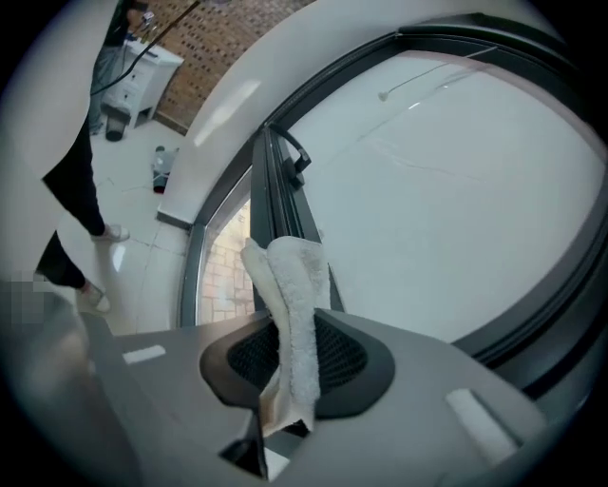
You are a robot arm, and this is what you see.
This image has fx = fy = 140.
Along the camera's optical axis, how much farther is point column 213, row 277 than point column 313, row 112? A rough figure will do. Write numbers in words. Answer: fifty-two centimetres
Along the camera's optical axis, how much farther is point column 187, row 244 than point column 243, row 162? A rough figure will do. Write numbers in words. Answer: eighteen centimetres
Along the camera's optical axis, how much farther is point column 214, row 155 than point column 286, row 277? A rough figure will do. Write numbers in words. Answer: forty-six centimetres
Estimate the camera's range to point column 281, row 222. A rough figure will do. Write numbers in words. Answer: twenty-two centimetres
Between point column 313, row 112 and point column 187, row 244, what's the distance? A rough figure will do. Write numbers in words. Answer: one hundred one centimetres
